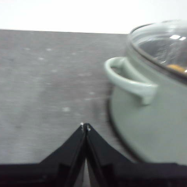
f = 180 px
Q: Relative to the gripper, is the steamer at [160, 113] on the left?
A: No.
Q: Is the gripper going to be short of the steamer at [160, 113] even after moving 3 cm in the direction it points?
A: Yes.
